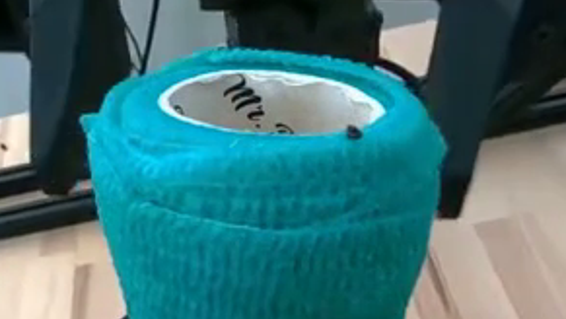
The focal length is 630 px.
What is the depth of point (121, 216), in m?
0.073
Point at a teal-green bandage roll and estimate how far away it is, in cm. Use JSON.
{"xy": [267, 150], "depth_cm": 6.3}
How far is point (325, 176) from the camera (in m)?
0.064
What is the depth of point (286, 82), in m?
0.086
